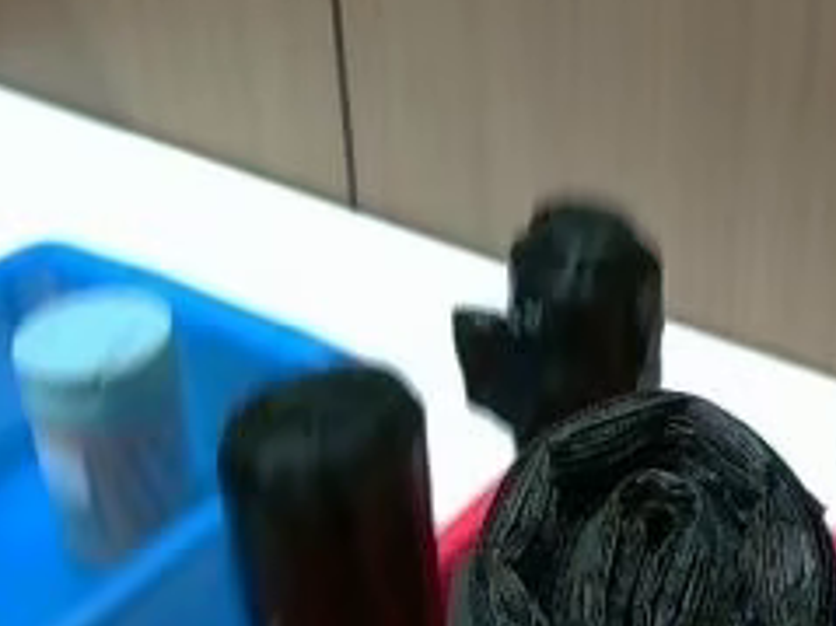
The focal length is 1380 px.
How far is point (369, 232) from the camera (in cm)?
67.1
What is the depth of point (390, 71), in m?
0.637
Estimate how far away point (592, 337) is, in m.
0.340
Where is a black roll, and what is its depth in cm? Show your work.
Location: (323, 463)
Endpoints: (244, 592), (434, 561)
Size in the image = sqrt((434 - 244)^2 + (592 - 561)^2) = 193 px
Real size: about 3.8 cm
Distance from the camera = focal length * real size / size in the image = 1380 * 3.8 / 193 = 27.2 cm
